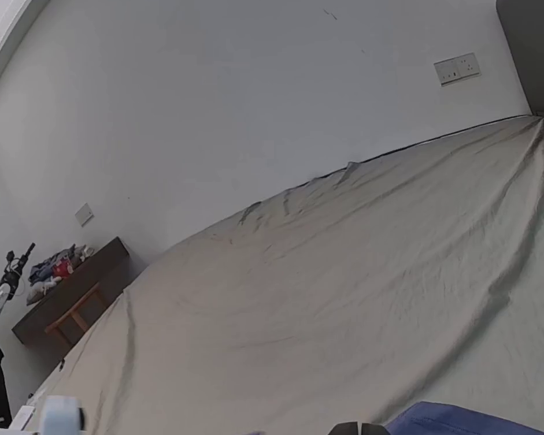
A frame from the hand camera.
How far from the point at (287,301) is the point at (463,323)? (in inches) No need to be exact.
12 in

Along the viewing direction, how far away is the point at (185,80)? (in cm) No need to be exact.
150 cm

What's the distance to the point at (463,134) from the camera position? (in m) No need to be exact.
1.07 m

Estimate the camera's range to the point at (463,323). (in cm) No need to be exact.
28 cm

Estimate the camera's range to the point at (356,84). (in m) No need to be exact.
1.28 m

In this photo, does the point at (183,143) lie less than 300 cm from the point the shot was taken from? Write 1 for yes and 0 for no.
1

